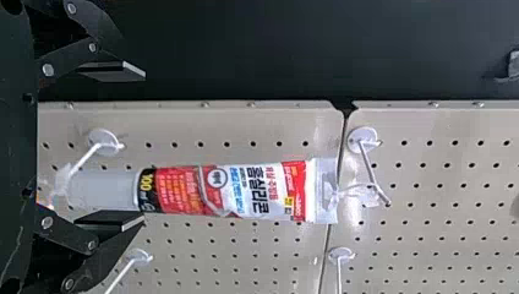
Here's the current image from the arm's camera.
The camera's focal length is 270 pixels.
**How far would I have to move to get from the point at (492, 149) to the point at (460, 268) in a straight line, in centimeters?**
19.6cm.

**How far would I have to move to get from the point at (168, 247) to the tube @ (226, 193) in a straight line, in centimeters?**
21.5cm.

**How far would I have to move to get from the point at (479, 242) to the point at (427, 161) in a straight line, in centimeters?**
16.6cm.

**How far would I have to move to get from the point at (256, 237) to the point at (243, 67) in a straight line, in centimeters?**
21.9cm.

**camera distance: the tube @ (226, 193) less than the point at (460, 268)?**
Yes.

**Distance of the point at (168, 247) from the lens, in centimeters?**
36.4cm.

